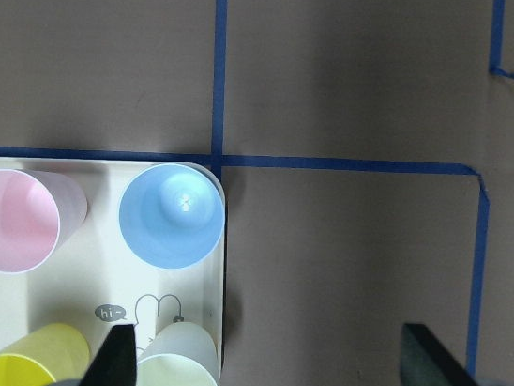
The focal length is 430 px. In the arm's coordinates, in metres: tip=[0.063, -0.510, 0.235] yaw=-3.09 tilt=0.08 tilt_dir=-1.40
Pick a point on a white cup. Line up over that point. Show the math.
White cup: at (178, 367)
Where the gripper would land: (257, 230)
Offset right in the image ≈ -0.075 m
Offset up in the image ≈ -0.126 m
Image right, in the arm's axes = (cos(yaw), sin(yaw)) = (cos(-3.09), sin(-3.09)) = (-0.999, -0.052)
Image up, in the arm's axes = (-sin(yaw), cos(yaw)) = (0.052, -0.999)
Move = offset right × image right + offset up × image up = -0.075 × (-0.999, -0.052) + (-0.126) × (0.052, -0.999) = (0.068, 0.130) m
New position = tip + move = (0.063, -0.510) + (0.068, 0.130) = (0.131, -0.380) m
Length of the move = √(0.068² + 0.130²) = 0.147 m
Already lined up (within 0.02 m)? 0.147 ≥ 0.02, so no
